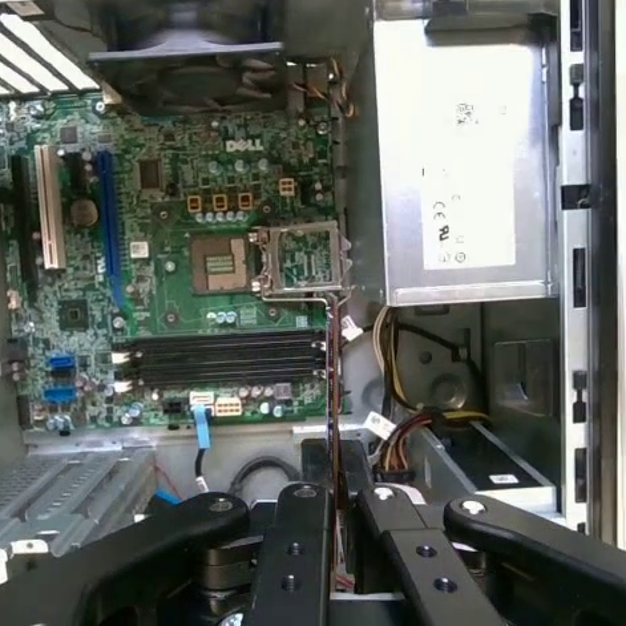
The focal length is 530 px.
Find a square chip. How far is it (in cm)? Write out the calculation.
Location: (218, 257)
Edge pixels: (218, 235), (221, 291)
Size in pixels = √((221 − 218)² + (291 − 235)²) = 56 px
True size ≈ 4.1 cm
Distance from the camera = focal length × true size / size in pixels = 530 × 4.1 / 56 = 38.8 cm
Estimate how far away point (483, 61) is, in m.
0.24
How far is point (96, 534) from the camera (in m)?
0.28
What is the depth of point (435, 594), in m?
0.08
